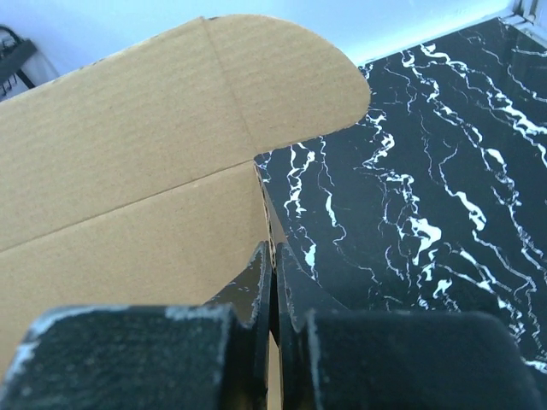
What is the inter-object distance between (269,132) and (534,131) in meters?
0.395

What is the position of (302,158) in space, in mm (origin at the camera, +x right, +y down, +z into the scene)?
(36, -72, 481)

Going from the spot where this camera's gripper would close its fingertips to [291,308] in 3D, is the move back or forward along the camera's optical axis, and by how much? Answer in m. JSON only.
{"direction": "back", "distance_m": 0.071}

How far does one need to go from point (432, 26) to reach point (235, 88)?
588 mm

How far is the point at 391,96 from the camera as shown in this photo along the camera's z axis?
1.643ft

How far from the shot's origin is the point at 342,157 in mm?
457

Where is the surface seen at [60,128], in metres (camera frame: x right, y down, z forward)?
(-0.086, -0.032, 0.131)

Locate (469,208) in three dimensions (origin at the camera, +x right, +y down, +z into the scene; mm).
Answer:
(204, 0, 351)

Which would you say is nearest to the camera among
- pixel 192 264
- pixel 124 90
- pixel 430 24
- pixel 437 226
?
pixel 124 90

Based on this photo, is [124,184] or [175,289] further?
[175,289]

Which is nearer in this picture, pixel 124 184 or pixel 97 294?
pixel 124 184

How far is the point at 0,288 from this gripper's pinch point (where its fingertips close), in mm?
141

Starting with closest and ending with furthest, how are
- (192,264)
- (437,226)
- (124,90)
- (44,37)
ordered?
(124,90)
(192,264)
(437,226)
(44,37)

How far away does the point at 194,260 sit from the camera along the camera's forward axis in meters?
0.163

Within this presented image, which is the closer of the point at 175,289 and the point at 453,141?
the point at 175,289

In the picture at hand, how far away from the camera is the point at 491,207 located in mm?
344

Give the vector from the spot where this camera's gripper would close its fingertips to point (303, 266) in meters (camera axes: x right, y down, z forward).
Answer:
(0.032, 0.045, 0.224)

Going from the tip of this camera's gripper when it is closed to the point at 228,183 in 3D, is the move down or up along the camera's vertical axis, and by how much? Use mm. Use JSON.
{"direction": "up", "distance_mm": 30}

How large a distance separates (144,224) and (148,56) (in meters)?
0.071

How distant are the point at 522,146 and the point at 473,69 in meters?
0.167

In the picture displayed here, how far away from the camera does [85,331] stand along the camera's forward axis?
0.107 ft

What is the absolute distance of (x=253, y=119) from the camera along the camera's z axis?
13.3cm

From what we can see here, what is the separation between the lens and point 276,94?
0.129 metres

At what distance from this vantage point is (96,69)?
12.4 cm

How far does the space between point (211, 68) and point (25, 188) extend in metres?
0.096

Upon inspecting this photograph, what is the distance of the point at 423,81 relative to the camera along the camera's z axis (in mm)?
500

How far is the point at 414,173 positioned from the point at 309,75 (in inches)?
12.43
